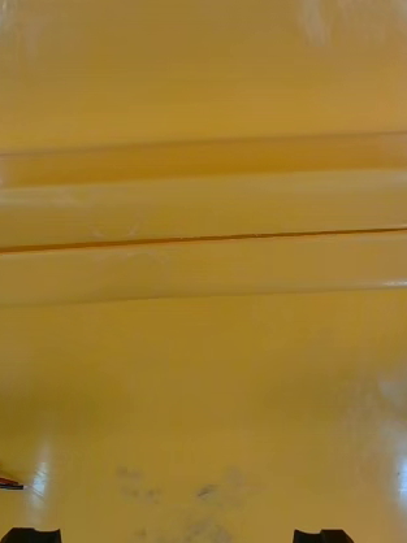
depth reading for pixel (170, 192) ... 4.9 in
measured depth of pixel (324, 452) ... 8.7 in
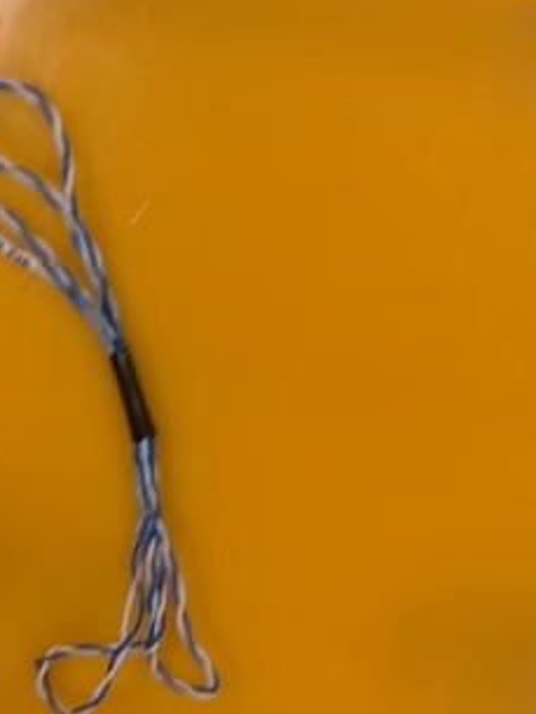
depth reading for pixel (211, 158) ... 7.2 in
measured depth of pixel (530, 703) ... 8.1 in
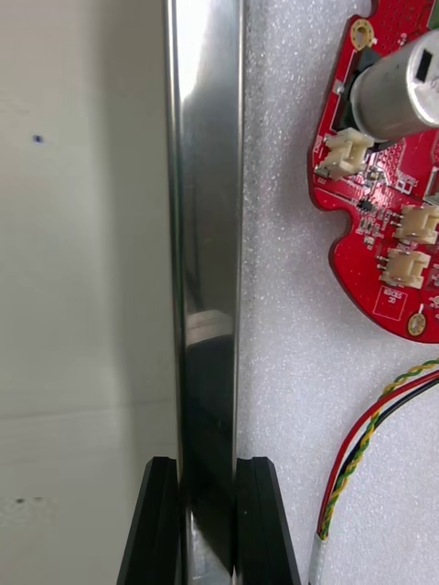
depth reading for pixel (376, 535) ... 7.2 in
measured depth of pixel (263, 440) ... 5.7 in
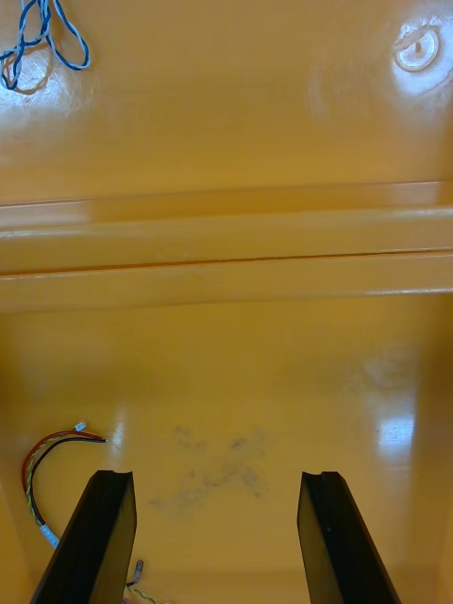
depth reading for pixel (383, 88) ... 6.5 in
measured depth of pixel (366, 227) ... 4.8 in
